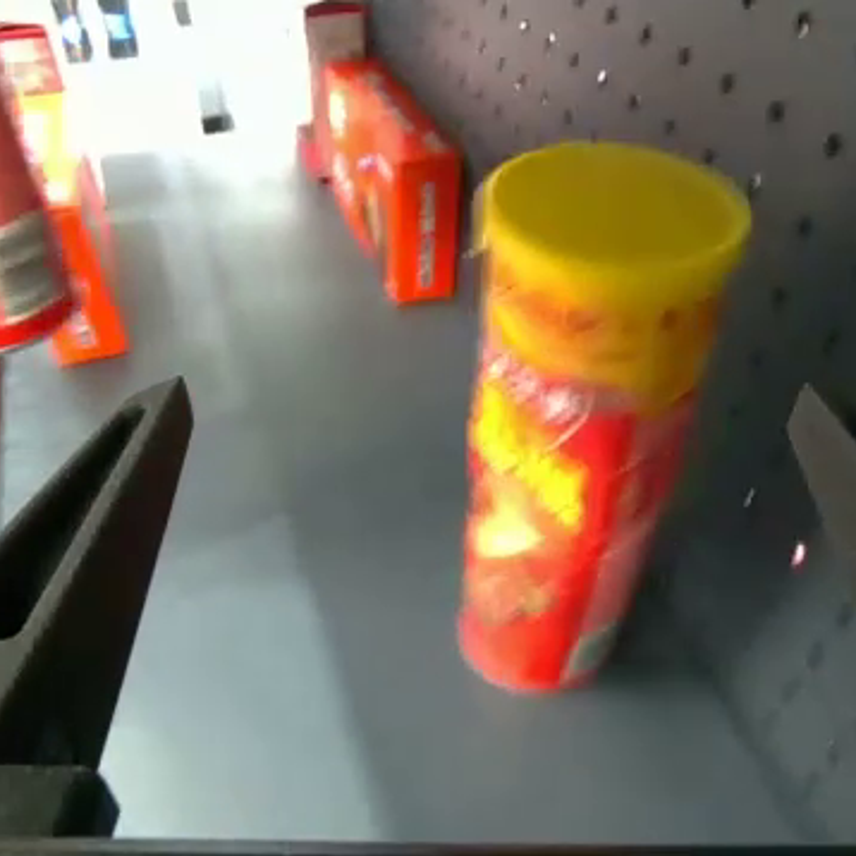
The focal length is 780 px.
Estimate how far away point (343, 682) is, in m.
0.345
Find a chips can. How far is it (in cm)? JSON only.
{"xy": [613, 223], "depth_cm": 20.5}
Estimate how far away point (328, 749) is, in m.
0.324
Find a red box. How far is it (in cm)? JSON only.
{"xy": [393, 154], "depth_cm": 46.1}
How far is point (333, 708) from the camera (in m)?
0.336
